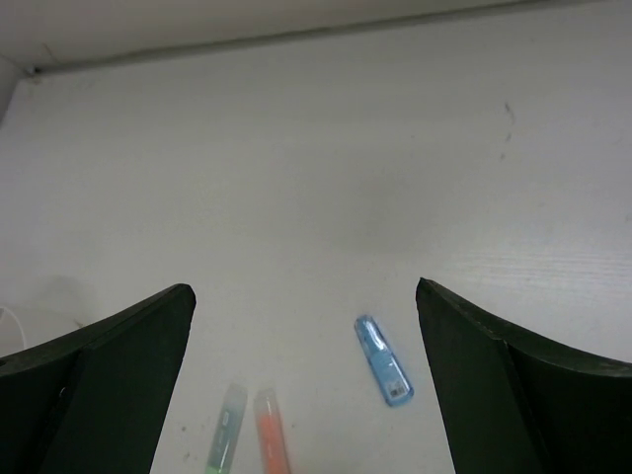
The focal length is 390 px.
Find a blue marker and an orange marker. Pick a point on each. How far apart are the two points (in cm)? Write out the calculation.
Blue marker: pixel (383, 359), depth ~ 35.9 cm
Orange marker: pixel (269, 434), depth ~ 38.2 cm
Gap in the image plane ~ 13.6 cm
Depth gap = 38.2 - 35.9 = 2.3 cm
Distance = sqrt(gap in the image plane**2 + depth gap**2) = sqrt(13.6**2 + 2.3**2) = 13.8 cm
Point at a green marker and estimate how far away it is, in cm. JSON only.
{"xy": [225, 427], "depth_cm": 39.9}
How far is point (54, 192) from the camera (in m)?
0.60
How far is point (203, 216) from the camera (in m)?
0.49
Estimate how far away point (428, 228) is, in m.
0.39
